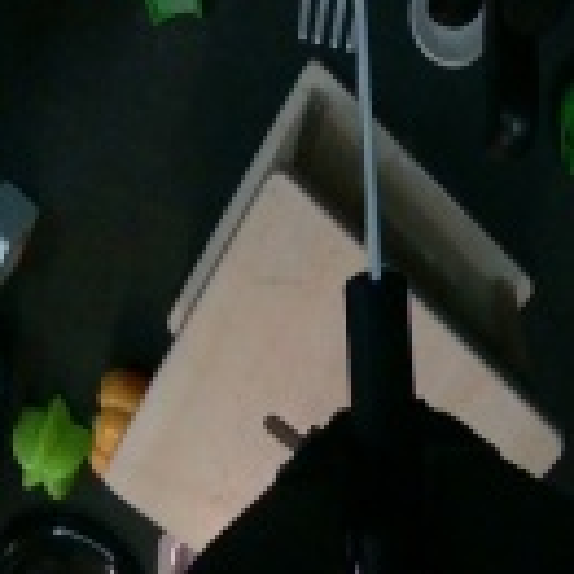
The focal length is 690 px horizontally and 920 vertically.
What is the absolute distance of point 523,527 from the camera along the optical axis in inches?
3.45

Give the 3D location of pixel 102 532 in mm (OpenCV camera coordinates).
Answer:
(-126, 127, 479)

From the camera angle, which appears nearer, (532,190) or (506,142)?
(506,142)

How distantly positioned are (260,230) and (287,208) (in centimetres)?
1.2

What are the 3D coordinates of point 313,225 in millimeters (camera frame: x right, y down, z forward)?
(10, -16, 251)

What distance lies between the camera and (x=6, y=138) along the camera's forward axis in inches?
14.85

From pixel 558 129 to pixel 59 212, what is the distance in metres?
0.26

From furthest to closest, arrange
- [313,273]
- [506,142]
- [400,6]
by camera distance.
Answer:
1. [400,6]
2. [313,273]
3. [506,142]

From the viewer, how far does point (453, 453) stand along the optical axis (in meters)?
0.11

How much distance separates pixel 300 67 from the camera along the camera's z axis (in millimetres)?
337

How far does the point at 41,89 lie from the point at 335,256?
0.625 feet

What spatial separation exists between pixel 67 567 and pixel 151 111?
261 millimetres

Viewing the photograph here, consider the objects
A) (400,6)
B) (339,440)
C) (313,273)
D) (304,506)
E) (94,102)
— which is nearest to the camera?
(304,506)

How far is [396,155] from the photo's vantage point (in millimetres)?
338

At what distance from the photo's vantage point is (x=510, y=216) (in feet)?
1.14

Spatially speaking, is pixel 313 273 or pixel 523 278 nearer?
pixel 313 273

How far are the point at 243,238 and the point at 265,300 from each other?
0.02m

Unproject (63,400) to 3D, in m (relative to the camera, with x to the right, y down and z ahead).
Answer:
(-0.140, 0.054, 0.443)

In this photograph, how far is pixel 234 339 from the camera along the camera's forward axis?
274 mm

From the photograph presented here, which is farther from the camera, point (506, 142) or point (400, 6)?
point (400, 6)

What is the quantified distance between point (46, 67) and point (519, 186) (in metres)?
0.24

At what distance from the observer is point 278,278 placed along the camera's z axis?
0.857ft

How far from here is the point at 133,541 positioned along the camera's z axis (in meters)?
0.48
